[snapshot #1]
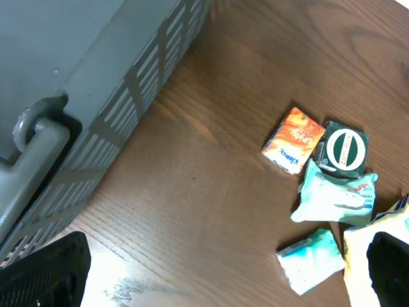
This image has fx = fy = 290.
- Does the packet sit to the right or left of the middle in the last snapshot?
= right
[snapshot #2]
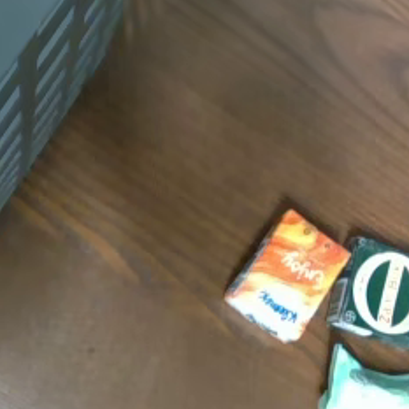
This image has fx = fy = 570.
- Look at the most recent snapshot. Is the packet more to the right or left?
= right
